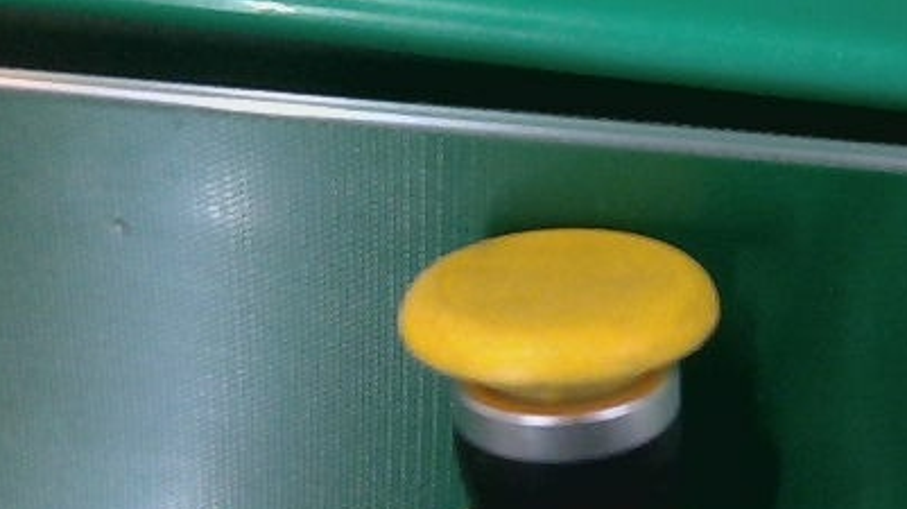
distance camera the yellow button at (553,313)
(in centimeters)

around 13.1 centimeters

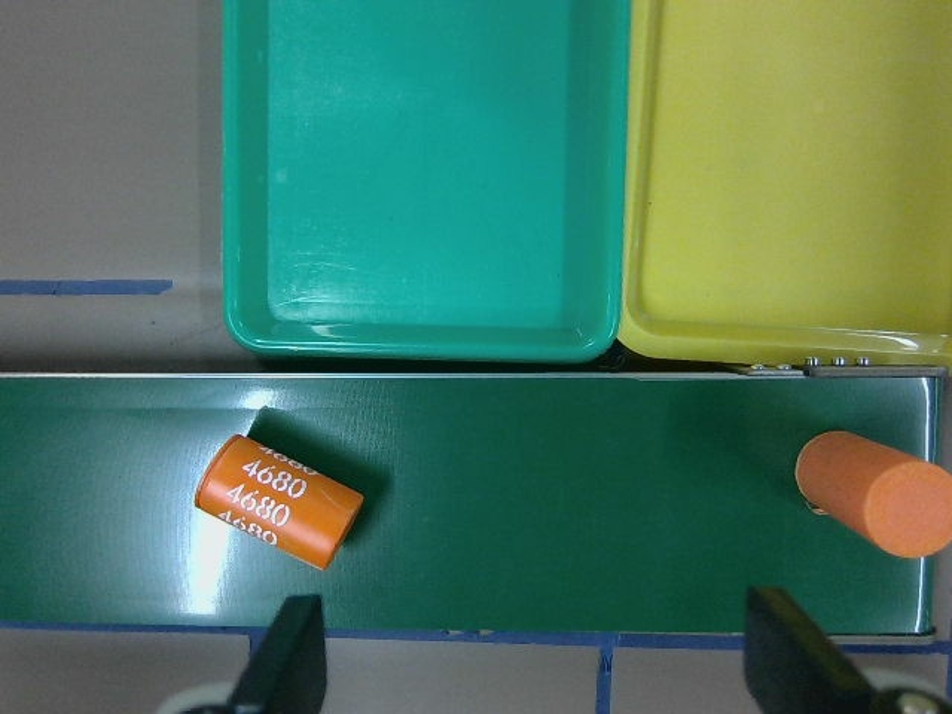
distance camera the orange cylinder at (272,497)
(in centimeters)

around 37.4 centimeters

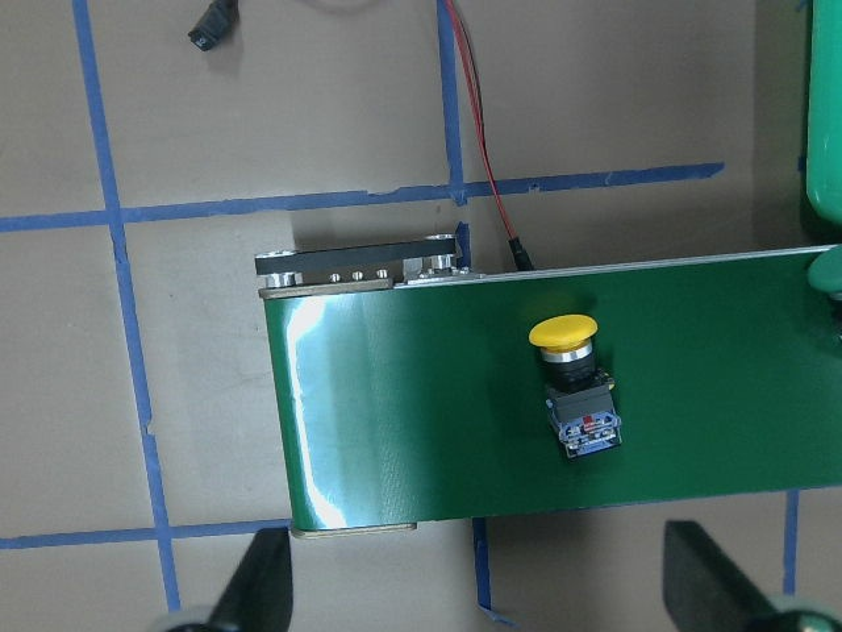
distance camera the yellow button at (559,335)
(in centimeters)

around 35.0 centimeters

